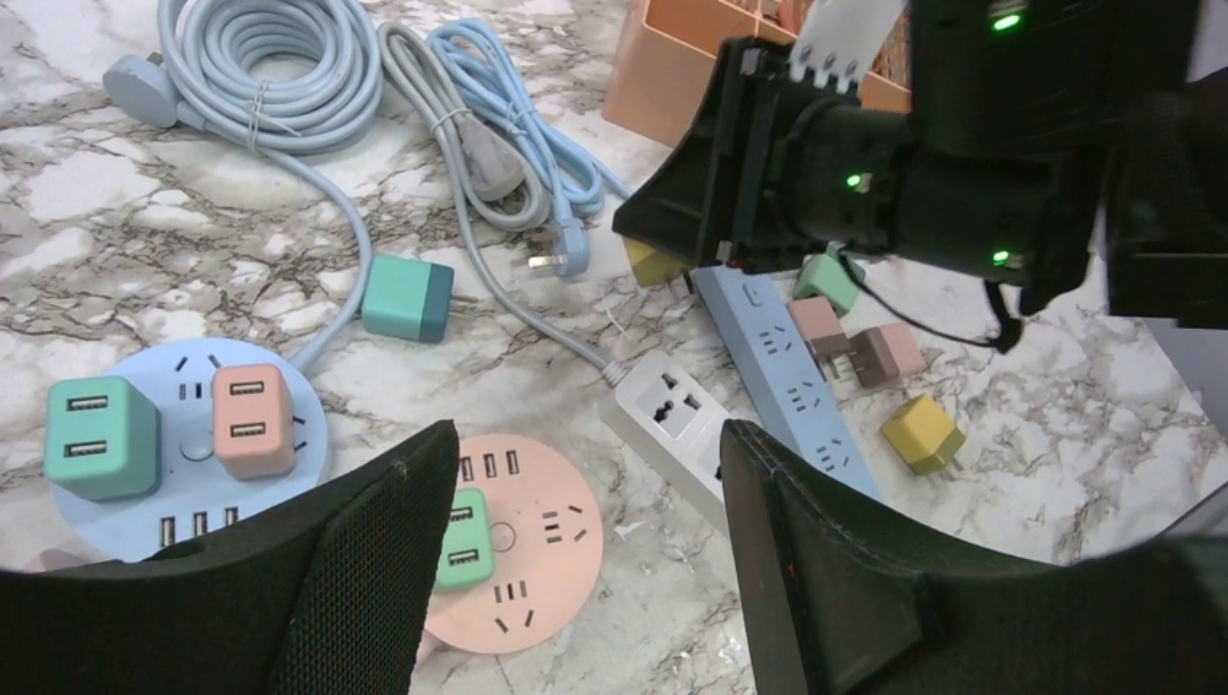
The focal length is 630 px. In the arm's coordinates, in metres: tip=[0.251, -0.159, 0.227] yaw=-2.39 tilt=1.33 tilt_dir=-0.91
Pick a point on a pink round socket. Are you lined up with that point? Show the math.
Pink round socket: at (529, 542)
Where the gripper would land if lowered straight down: (487, 531)
Gap right in the picture ~ 0.029 m
Gap up in the picture ~ 0.003 m
Picture right, in the arm's axes = (cos(yaw), sin(yaw)) = (cos(-2.39), sin(-2.39)) = (-0.731, -0.683)
Picture up, in the arm's axes = (-sin(yaw), cos(yaw)) = (0.683, -0.731)
Move = gap right * picture right + gap up * picture up = 0.029 * (-0.731, -0.683) + 0.003 * (0.683, -0.731) = (-0.019, -0.022) m
New position = tip + move = (0.251, -0.159) + (-0.019, -0.022) = (0.232, -0.181) m
Length of the move = sqrt((-0.019)**2 + (-0.022)**2) = 0.029 m
Lined up (within 0.02 m)? 0.029 >= 0.02, so no
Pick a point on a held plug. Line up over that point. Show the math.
Held plug: at (652, 264)
Where the gripper would land if lowered straight down: (487, 531)
Gap right in the picture ~ 0.077 m
Gap up in the picture ~ 0.146 m
Picture right, in the arm's axes = (cos(yaw), sin(yaw)) = (cos(-2.39), sin(-2.39)) = (-0.731, -0.683)
Picture up, in the arm's axes = (-sin(yaw), cos(yaw)) = (0.683, -0.731)
Move = gap right * picture right + gap up * picture up = 0.077 * (-0.731, -0.683) + 0.146 * (0.683, -0.731) = (0.043, -0.159) m
New position = tip + move = (0.251, -0.159) + (0.043, -0.159) = (0.294, -0.318) m
Length of the move = sqrt(0.043**2 + (-0.159)**2) = 0.165 m
Lined up before moving (within 0.02 m)? 0.165 >= 0.02, so no
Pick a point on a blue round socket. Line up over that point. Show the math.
Blue round socket: at (173, 449)
Where the gripper would land if lowered straight down: (487, 531)
Gap right in the picture ~ -0.136 m
Gap up in the picture ~ 0.035 m
Picture right, in the arm's axes = (cos(yaw), sin(yaw)) = (cos(-2.39), sin(-2.39)) = (-0.731, -0.683)
Picture up, in the arm's axes = (-sin(yaw), cos(yaw)) = (0.683, -0.731)
Move = gap right * picture right + gap up * picture up = -0.136 * (-0.731, -0.683) + 0.035 * (0.683, -0.731) = (0.123, 0.067) m
New position = tip + move = (0.251, -0.159) + (0.123, 0.067) = (0.374, -0.092) m
Length of the move = sqrt(0.123**2 + 0.067**2) = 0.140 m
Lined up before moving (within 0.02 m)? 0.140 >= 0.02, so no
